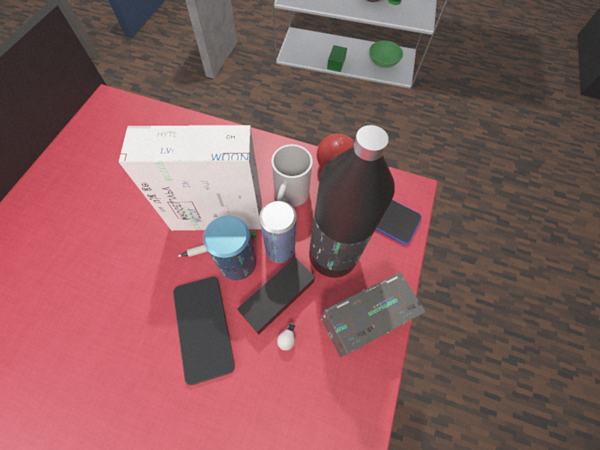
What's the depth to the point at (202, 122)? (in centimeters)
Approx. 71.5 cm.
The can at (278, 230) from the point at (243, 158), distance? (in centimeters)
Approx. 11.0 cm.
What's the spatial distance between the point at (422, 39) and the box at (195, 172)? (in centimeters)
Approx. 204.3 cm.
Please give distance of the point at (289, 330) from the mug at (292, 166). (in centimeters)
Approx. 29.6 cm.
The point at (216, 358) is how far from the point at (598, 240)? (in centimeters)
Approx. 169.1 cm.
I'd like the distance from the camera to the box at (195, 172). (in centimeters)
Approx. 44.2 cm.
